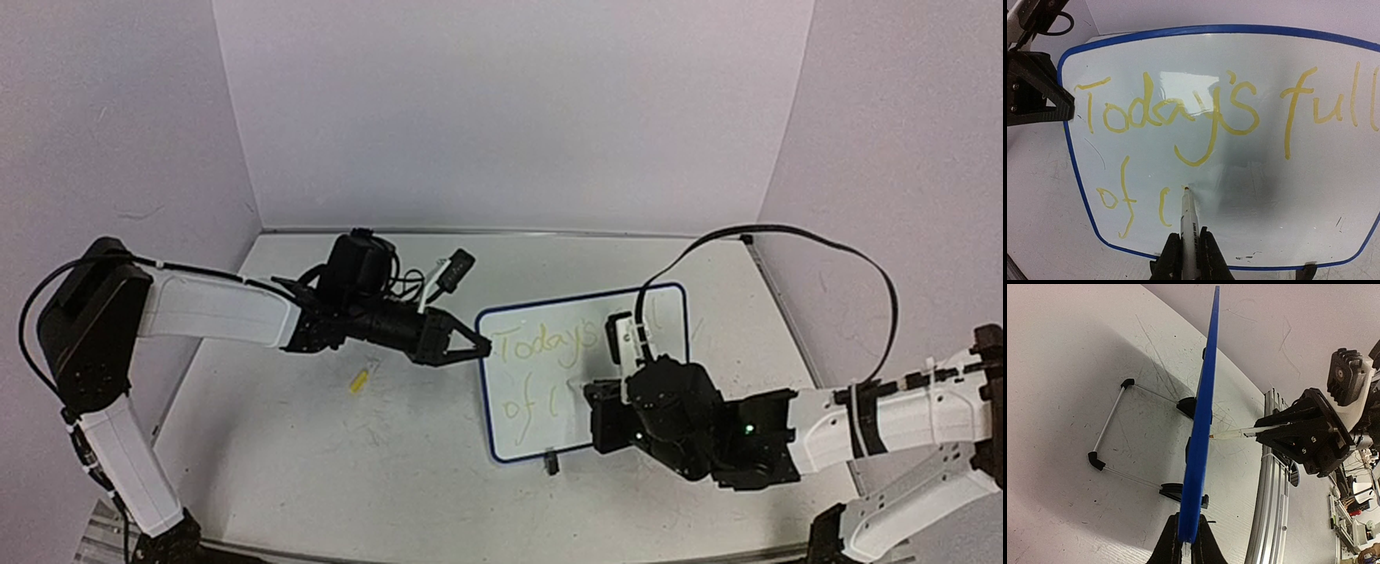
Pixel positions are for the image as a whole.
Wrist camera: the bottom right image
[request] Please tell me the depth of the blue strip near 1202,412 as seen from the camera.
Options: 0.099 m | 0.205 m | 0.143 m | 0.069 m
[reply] 0.069 m
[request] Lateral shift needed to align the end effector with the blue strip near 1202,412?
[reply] right: 0.005 m
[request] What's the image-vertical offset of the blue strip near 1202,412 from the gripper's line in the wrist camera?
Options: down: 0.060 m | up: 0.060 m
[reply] up: 0.060 m
